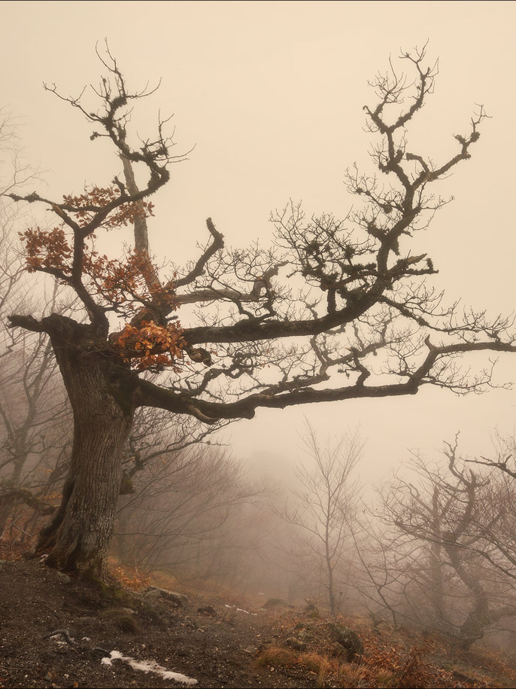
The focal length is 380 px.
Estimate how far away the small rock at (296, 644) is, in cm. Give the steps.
Edge pixels: (286, 639), (305, 649)
Actual size ~ 37.6 cm
Size in pixels = sqrt((305 - 286)**2 + (649 - 639)**2) = 21 px
Distance = focal length * actual size / size in pixels = 380 * 37.6 / 21 = 680.4 cm
